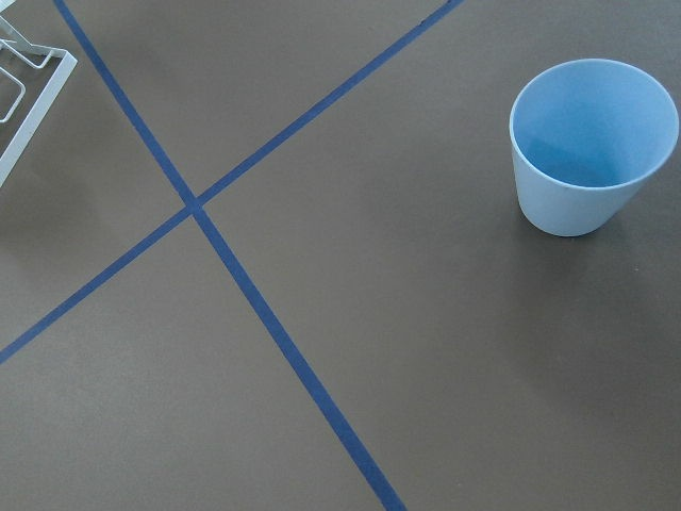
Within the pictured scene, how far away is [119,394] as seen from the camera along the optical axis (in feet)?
1.15

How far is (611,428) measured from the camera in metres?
0.27

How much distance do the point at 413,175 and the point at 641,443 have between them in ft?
0.69

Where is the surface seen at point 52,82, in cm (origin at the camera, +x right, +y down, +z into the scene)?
(-28.0, -17.1, 47.9)

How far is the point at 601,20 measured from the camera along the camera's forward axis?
1.177ft

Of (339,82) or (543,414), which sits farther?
(339,82)

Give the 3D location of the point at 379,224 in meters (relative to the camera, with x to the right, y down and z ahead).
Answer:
(0.027, -0.024, 0.346)

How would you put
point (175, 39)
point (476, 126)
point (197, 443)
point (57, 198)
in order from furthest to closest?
1. point (175, 39)
2. point (57, 198)
3. point (476, 126)
4. point (197, 443)

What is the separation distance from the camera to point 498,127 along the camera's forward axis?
34.9 centimetres

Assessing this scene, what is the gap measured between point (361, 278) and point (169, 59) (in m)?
0.29

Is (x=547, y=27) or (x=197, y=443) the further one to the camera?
(x=547, y=27)

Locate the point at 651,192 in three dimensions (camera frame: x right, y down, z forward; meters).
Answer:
(0.193, -0.041, 0.306)

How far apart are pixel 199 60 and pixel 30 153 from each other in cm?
18.3

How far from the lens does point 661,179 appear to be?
0.31 m

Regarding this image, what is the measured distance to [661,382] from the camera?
0.27 m

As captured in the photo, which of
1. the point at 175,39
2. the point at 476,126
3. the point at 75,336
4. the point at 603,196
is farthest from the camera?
the point at 175,39

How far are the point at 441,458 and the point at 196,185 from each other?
272mm

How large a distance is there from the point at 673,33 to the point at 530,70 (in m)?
0.10

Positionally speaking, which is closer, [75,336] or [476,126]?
[476,126]

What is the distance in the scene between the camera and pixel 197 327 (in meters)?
0.35

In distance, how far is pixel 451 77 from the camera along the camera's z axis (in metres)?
0.37

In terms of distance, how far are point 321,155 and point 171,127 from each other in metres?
0.15

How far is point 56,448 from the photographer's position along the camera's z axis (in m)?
0.35
